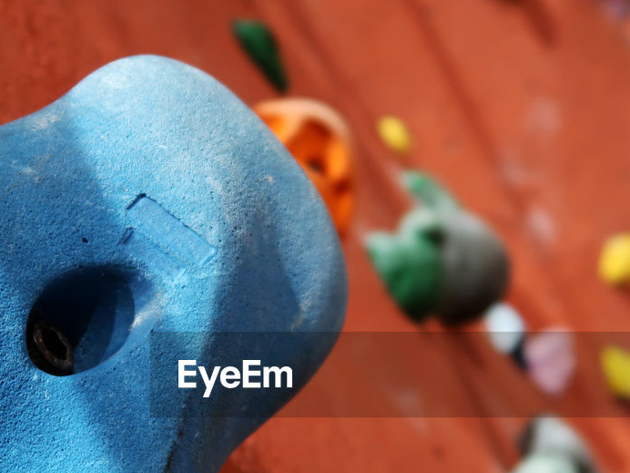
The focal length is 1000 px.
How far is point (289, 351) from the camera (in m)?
0.304
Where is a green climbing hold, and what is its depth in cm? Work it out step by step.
Location: (440, 258)
Opposite edges: (402, 173), (478, 316)
Size in the image = sqrt((478 - 402)^2 + (316 - 173)^2) = 162 px
Real size: about 9.8 cm
Distance = focal length * real size / size in the image = 1000 * 9.8 / 162 = 60.5 cm
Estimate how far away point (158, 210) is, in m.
0.287
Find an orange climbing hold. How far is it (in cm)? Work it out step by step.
Location: (317, 149)
Opposite edges: (287, 98), (352, 213)
Size in the image = sqrt((352 - 287)^2 + (213 - 98)^2) = 132 px
Real size: about 6.5 cm
Distance = focal length * real size / size in the image = 1000 * 6.5 / 132 = 49.2 cm
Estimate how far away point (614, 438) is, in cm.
75.3
